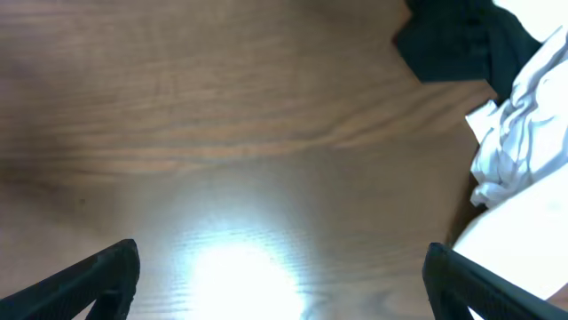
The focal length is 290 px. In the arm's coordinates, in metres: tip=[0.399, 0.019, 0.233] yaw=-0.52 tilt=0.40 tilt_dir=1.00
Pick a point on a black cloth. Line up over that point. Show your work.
Black cloth: pixel (464, 40)
Going straight down, the gripper lands at: (278, 182)
Error right in the image ≈ 0.201 m
Error up in the image ≈ 0.159 m
Image right, in the arm's axes = (cos(yaw), sin(yaw)) = (cos(-0.52), sin(-0.52)) = (0.868, -0.497)
Image up, in the arm's axes = (-sin(yaw), cos(yaw)) = (0.497, 0.868)
Move = error right × image right + error up × image up = 0.201 × (0.868, -0.497) + 0.159 × (0.497, 0.868) = (0.253, 0.038) m
New position = tip + move = (0.399, 0.019) + (0.253, 0.038) = (0.652, 0.057) m
Length of the move = √(0.253² + 0.038²) = 0.256 m
Lined up already (within 0.02 m)? 0.256 ≥ 0.02, so no
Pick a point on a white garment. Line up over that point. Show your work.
White garment: pixel (519, 129)
Going straight down, the gripper lands at: (278, 182)
Error right in the image ≈ 0.252 m
Error up in the image ≈ 0.061 m
Image right, in the arm's axes = (cos(yaw), sin(yaw)) = (cos(-0.52), sin(-0.52)) = (0.868, -0.497)
Image up, in the arm's axes = (-sin(yaw), cos(yaw)) = (0.497, 0.868)
Move = error right × image right + error up × image up = 0.252 × (0.868, -0.497) + 0.061 × (0.497, 0.868) = (0.249, -0.072) m
New position = tip + move = (0.399, 0.019) + (0.249, -0.072) = (0.648, -0.053) m
Length of the move = √(0.249² + (-0.072)²) = 0.259 m
Lined up already (within 0.02 m)? 0.259 ≥ 0.02, so no
